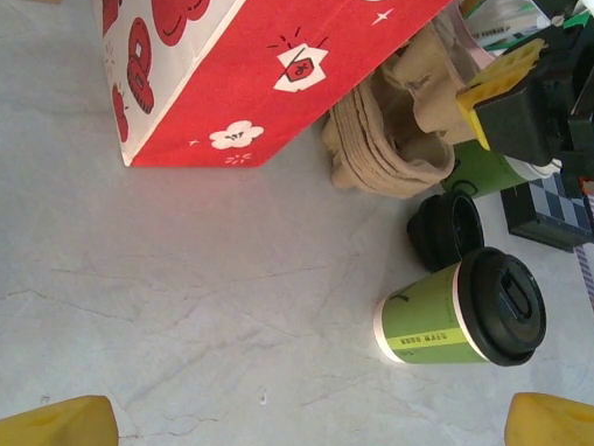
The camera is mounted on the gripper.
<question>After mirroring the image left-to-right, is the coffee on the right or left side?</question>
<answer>Left.</answer>
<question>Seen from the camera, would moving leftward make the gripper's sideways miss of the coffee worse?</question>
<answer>Yes.</answer>
